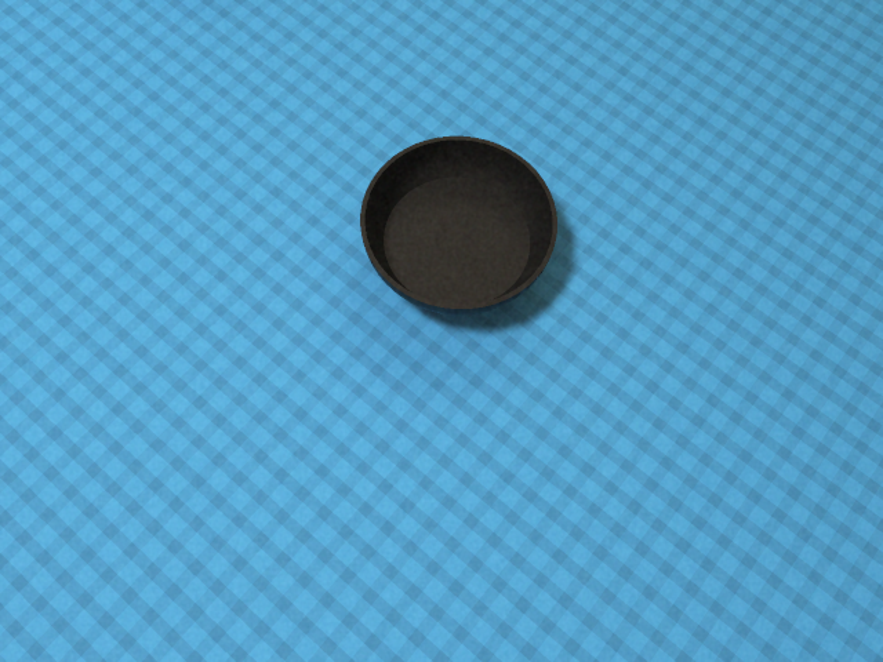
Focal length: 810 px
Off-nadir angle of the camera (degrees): 22
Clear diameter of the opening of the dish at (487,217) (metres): 0.079
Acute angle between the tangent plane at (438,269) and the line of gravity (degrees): 90
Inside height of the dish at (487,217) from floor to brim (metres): 0.019
